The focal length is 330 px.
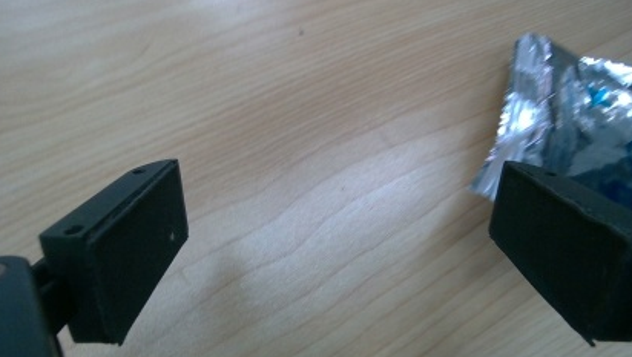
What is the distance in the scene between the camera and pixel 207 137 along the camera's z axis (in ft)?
0.506

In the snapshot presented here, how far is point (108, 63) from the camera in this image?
0.172m

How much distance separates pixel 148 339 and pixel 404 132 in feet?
0.444

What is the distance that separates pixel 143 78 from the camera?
16.7 cm

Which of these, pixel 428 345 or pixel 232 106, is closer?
pixel 428 345

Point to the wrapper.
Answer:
(568, 124)

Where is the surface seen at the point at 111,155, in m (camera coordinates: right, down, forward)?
(-0.092, -0.010, 0.149)

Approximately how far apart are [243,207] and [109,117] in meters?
0.081

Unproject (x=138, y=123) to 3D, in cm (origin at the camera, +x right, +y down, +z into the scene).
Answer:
(-8.3, -2.6, 15.6)

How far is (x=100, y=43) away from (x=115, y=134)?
62 millimetres

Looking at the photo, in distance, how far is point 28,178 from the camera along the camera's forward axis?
0.144 meters

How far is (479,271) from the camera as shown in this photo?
0.131 metres

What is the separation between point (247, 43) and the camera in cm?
17.8

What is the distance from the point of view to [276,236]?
136 millimetres

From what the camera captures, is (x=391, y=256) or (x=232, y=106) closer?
(x=391, y=256)

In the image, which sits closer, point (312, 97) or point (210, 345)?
point (210, 345)

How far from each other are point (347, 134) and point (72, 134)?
0.127 m

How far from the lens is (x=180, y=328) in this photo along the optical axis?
122mm
